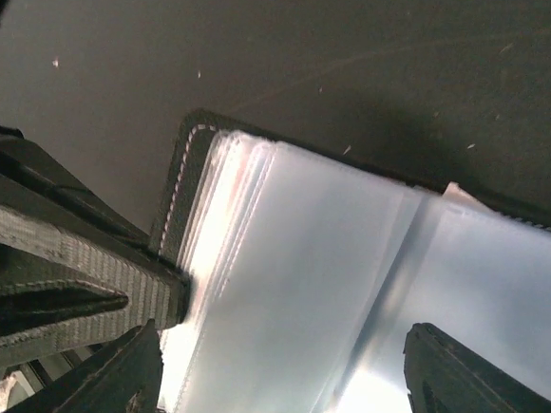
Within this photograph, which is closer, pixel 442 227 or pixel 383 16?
pixel 442 227

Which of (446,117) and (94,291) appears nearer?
(94,291)

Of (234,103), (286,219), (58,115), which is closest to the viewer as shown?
(286,219)

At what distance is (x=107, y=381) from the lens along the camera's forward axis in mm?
66

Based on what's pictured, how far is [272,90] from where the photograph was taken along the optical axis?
6.91 inches

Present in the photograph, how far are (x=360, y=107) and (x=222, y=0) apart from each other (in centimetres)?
10.4

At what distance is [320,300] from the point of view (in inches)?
4.69

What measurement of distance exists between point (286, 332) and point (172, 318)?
3.6cm

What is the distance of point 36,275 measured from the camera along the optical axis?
0.358 ft

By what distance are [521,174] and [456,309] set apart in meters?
0.049

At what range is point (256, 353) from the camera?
11.7 centimetres

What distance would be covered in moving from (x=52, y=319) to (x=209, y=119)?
7.1 cm

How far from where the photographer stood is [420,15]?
0.145 meters

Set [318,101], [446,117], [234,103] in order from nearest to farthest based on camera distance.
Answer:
1. [446,117]
2. [318,101]
3. [234,103]

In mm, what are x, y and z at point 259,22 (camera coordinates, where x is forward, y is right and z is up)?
(184, -8, 91)

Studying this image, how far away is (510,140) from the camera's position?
0.407 ft

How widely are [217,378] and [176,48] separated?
17.8cm

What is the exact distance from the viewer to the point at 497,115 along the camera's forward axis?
0.127 metres

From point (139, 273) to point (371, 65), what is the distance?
11.9 cm

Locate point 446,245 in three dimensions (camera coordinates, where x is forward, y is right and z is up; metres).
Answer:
(0.120, 0.056, -0.013)

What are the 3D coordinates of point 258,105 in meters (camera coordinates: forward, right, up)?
(0.178, -0.008, 0.048)

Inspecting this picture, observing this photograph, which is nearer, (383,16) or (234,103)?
(383,16)

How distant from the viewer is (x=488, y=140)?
127mm
